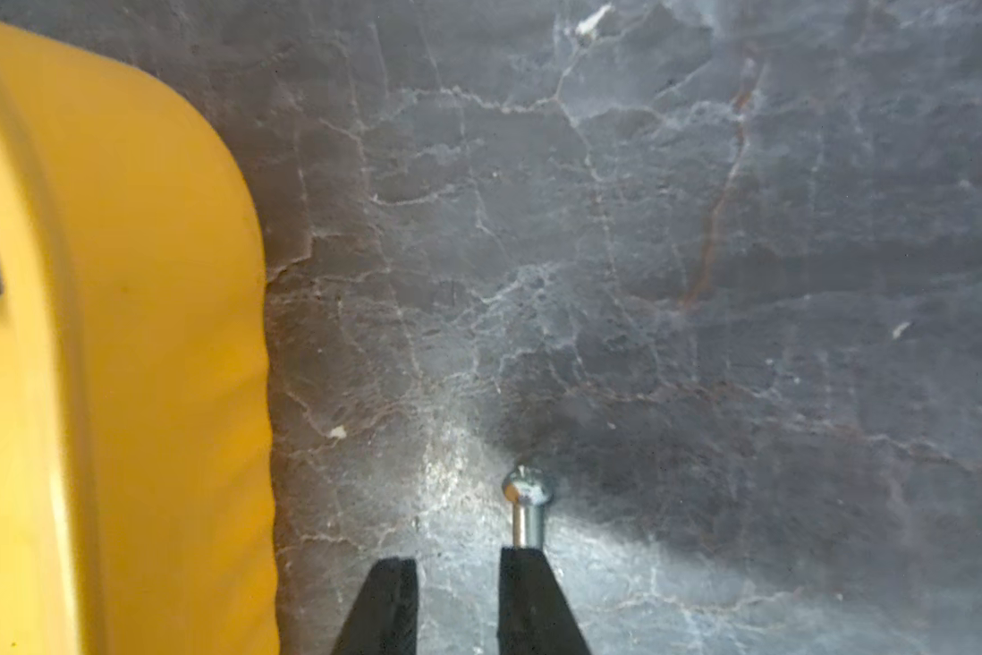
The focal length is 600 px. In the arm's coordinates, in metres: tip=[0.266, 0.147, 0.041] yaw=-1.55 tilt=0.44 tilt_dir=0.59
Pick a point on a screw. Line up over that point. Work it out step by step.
Screw: at (528, 489)
Going straight down, the gripper lands at: (501, 503)
Gap right in the picture ≈ 0.006 m
Gap up in the picture ≈ 0.004 m
Picture right, in the arm's axes = (cos(yaw), sin(yaw)) = (cos(-1.55), sin(-1.55)) = (0.021, -1.000)
Picture up, in the arm's axes = (-sin(yaw), cos(yaw)) = (1.000, 0.021)
Move = gap right × picture right + gap up × picture up = 0.006 × (0.021, -1.000) + 0.004 × (1.000, 0.021) = (0.004, -0.006) m
New position = tip + move = (0.266, 0.147) + (0.004, -0.006) = (0.270, 0.141) m
Length of the move = √(0.004² + (-0.006)²) = 0.007 m
Lined up before the move (within 0.02 m)? 0.007 < 0.02, so yes
